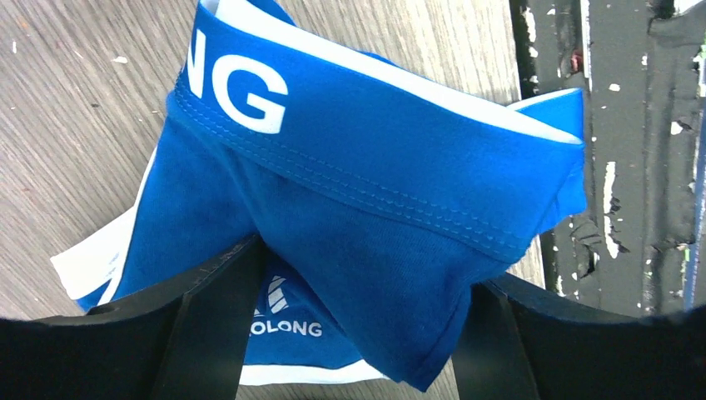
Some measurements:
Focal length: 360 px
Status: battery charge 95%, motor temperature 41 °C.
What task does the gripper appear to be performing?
It appears to be grasping or handling a piece of fabric.
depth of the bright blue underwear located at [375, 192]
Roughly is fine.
4 in
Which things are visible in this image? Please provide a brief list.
Blue and white cloth, dark gripper fingers, wood-grain surface, worn black strip
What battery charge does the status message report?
The status message reports a battery charge of 95%.
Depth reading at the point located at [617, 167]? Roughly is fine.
6 in
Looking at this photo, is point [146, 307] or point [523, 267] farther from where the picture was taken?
point [523, 267]
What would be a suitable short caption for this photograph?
Gripper holding blue fabric
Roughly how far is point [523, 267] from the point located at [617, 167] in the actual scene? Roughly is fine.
2 in
